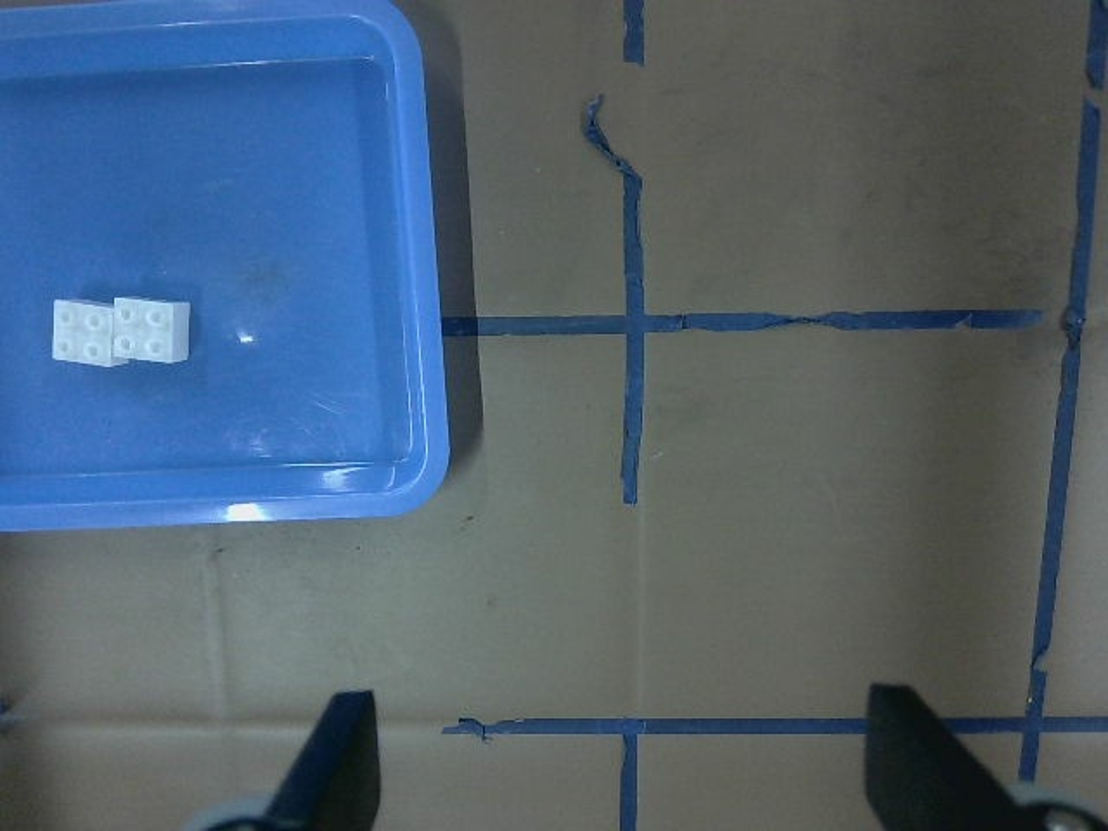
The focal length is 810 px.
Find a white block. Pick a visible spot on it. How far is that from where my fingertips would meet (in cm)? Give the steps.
Where the fingertips would meet: pixel (616, 705), depth ≈ 16.0 cm
White block: pixel (151, 328), depth ≈ 42.7 cm
Forward = object depth − fingertip depth = 42.7 − 16.0 = 26.7 cm
Right of the fingertips ≈ -22.7 cm
Down from the fingertips ≈ -10.4 cm
Distance = √(forward² + right² + down²) = √(26.7² + (-22.7)² + (-10.4)²) = 36.6 cm
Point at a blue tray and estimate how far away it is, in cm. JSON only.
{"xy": [213, 154], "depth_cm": 42.9}
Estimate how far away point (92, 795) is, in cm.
50.2
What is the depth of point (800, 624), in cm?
46.7
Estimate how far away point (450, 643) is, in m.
0.475
